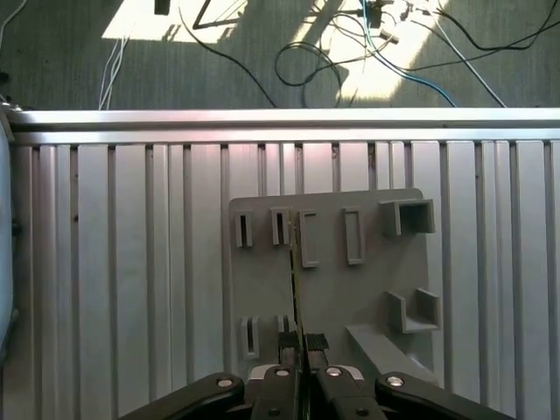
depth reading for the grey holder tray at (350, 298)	14.3 in.
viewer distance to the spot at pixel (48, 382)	14.1 in.
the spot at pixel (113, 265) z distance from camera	14.5 in.
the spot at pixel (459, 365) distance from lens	14.7 in.
